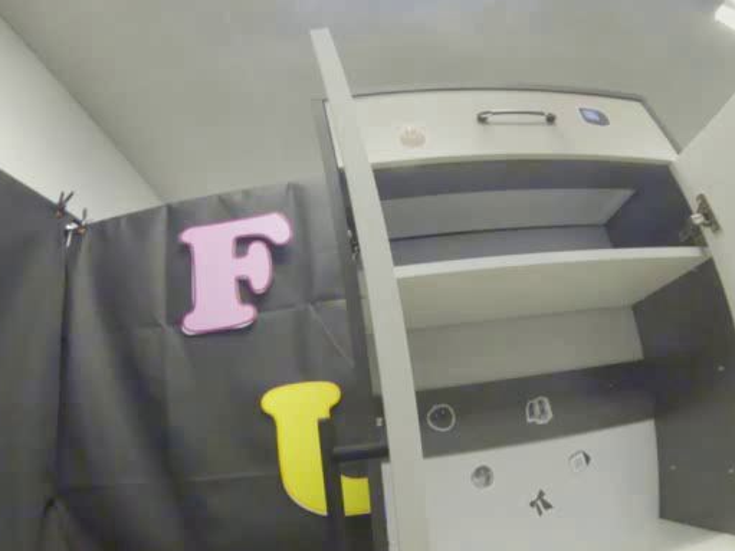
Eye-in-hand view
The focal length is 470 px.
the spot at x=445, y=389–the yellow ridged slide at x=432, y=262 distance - can't see any yellow ridged slide
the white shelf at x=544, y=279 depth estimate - 56.8 cm
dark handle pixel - x=515, y=117
